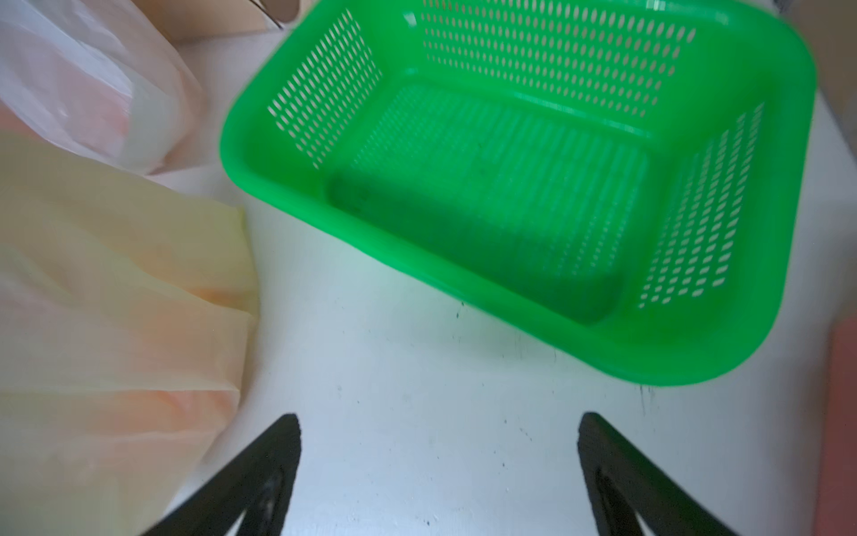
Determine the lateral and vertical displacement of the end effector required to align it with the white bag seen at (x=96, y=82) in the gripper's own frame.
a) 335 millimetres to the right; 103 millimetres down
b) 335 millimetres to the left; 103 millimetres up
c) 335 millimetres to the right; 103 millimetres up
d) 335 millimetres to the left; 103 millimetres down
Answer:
b
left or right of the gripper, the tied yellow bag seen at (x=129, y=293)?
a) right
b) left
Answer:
b
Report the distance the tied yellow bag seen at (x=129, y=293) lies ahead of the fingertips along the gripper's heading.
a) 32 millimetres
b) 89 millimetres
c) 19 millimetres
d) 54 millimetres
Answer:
b
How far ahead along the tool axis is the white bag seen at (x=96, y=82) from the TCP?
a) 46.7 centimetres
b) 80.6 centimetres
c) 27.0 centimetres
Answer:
c
